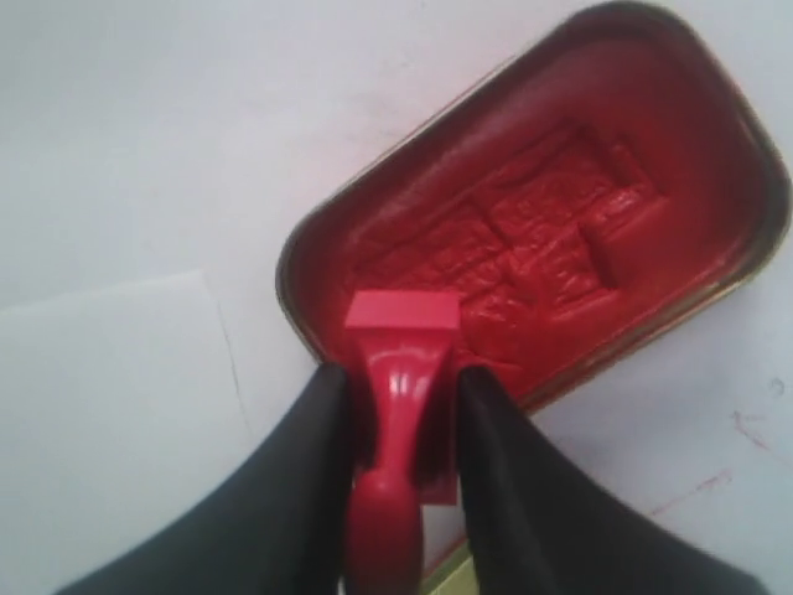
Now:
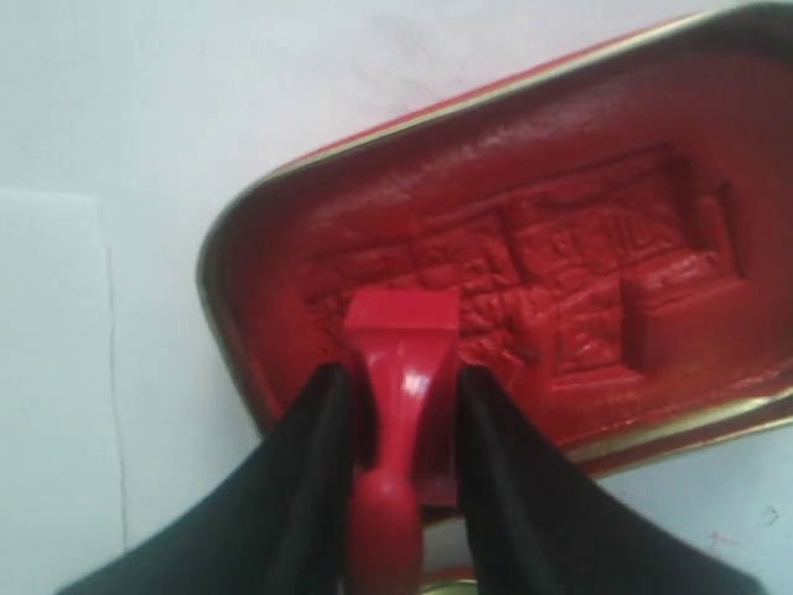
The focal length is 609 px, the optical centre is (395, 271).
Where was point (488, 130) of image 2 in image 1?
[445, 146]
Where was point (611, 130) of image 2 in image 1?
[530, 121]
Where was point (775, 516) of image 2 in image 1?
[778, 381]
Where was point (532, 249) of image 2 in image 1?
[504, 220]
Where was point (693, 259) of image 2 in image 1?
[624, 194]
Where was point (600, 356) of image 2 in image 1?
[582, 286]
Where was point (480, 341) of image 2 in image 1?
[489, 298]
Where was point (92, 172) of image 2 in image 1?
[194, 256]
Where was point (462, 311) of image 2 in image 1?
[469, 279]
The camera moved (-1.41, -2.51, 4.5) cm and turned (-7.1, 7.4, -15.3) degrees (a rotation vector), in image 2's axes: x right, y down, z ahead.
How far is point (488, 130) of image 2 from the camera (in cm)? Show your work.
Same point in image 1: (445, 146)
Lens distortion: small
With the camera's turn undone = (445, 146) rotated by (7.1, -7.4, 15.3) degrees = (410, 74)
Disparity in x = 410 − 488 = -78 px
Pixels from centre = 410 − 395 = 15 px
Depth = (focal length × move right − pixels from centre × move ahead) / disparity = (609 × (-1.41) − 15 × 4.5) / (-78) = (-858.69 − 67.5) / (-78) = -926.19 / (-78) = 11.9 cm
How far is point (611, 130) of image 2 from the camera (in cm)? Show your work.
Same point in image 1: (530, 121)
Lens distortion: small
With the camera's turn undone = (530, 121) rotated by (7.1, -7.4, 15.3) degrees = (498, 75)
Disparity in x = 498 − 611 = -113 px
Pixels from centre = 498 − 395 = 103 px
Depth = (focal length × move right − pixels from centre × move ahead) / disparity = (609 × (-1.41) − 103 × 4.5) / (-113) = (-858.69 − 463.5) / (-113) = -1322.19 / (-113) = 11.7 cm
